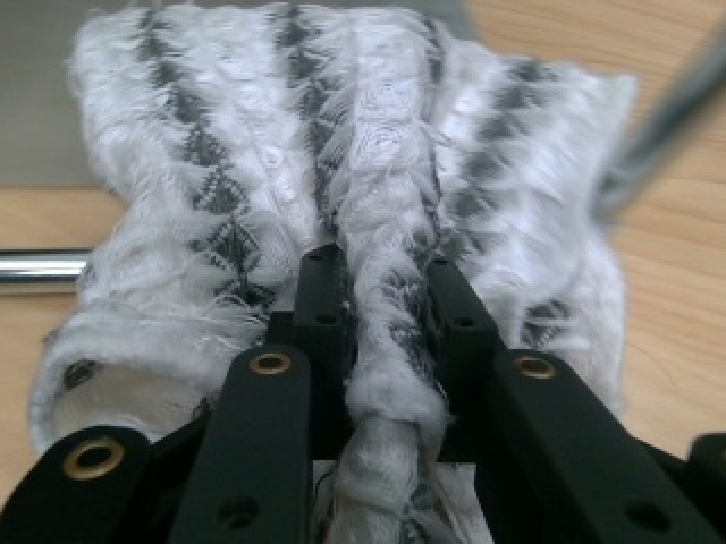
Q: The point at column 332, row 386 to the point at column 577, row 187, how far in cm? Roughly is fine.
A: 7
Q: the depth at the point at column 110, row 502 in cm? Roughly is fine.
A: 5
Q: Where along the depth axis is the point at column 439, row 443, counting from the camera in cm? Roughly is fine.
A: 8
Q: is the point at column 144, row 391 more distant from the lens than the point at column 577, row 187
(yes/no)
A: No.
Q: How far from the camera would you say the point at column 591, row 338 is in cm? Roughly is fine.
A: 10
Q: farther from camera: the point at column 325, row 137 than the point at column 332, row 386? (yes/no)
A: Yes.
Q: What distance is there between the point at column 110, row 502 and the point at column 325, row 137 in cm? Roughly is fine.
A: 7
